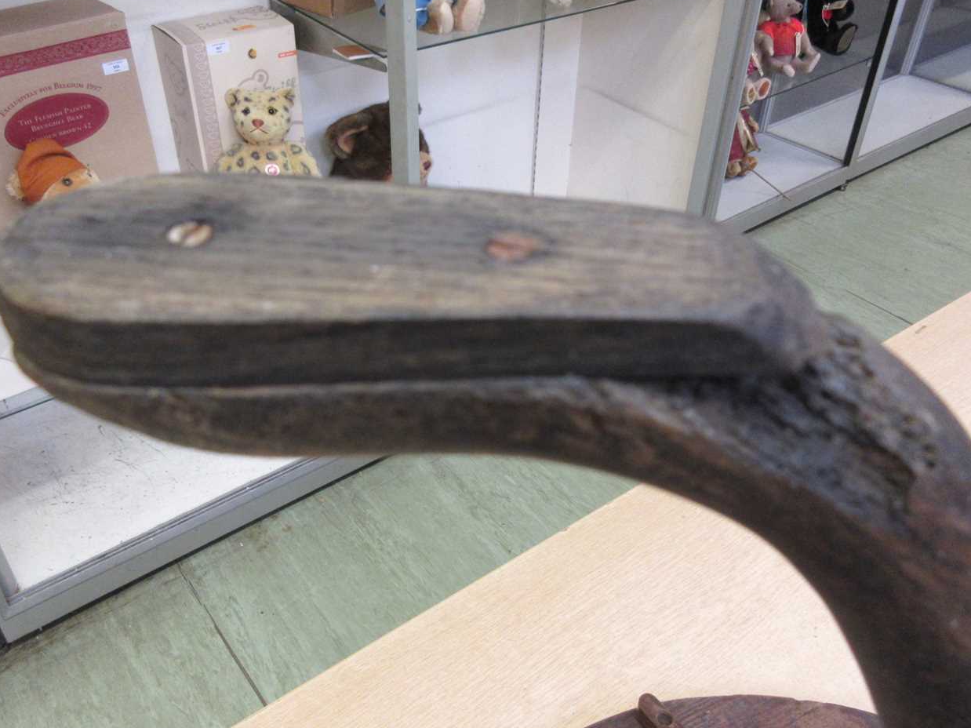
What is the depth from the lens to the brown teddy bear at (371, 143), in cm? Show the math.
Edges: (326, 143), (428, 143)
Actual size across the view ≈ 19.0 cm
Size in the image = 428 − 326 = 102 px
Focal length ≈ 880 px
Depth = focal length × actual size / size in the image = 880 × 19.0 / 102 = 163.9 cm
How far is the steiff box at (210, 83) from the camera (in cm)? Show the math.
Edges: (195, 16), (224, 168)
Actual size across the view ≈ 24.5 cm
Size in the image = √((224 − 195)² + (168 − 16)²) = 155 px
Depth = focal length × actual size / size in the image = 880 × 24.5 / 155 = 139.1 cm
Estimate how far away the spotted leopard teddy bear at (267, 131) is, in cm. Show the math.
Edges: (215, 167), (318, 167)
Actual size across the view ≈ 16.4 cm
Size in the image = 318 − 215 = 103 px
Depth = focal length × actual size / size in the image = 880 × 16.4 / 103 = 140.1 cm
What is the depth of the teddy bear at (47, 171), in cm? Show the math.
Edges: (9, 193), (89, 167)
Actual size across the view ≈ 11.7 cm
Size in the image = √((89 − 9)² + (193 − 167)²) = 84 px
Depth = focal length × actual size / size in the image = 880 × 11.7 / 84 = 122.6 cm
